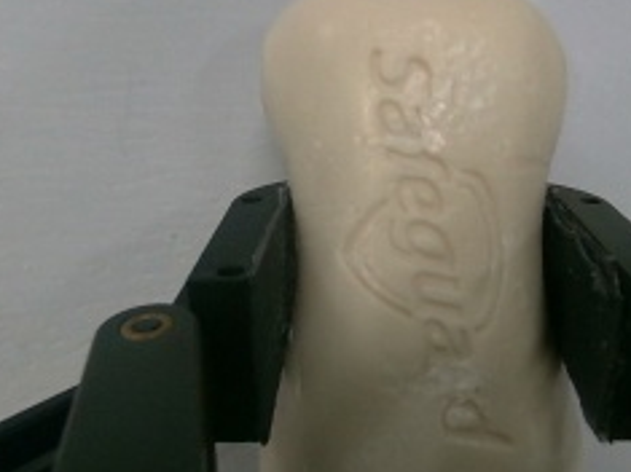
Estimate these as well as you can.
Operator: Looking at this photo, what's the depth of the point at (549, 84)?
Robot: 87 mm
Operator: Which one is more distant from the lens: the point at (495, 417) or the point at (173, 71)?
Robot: the point at (173, 71)
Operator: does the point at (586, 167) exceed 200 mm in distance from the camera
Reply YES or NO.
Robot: NO
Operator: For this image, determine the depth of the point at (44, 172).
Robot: 116 mm
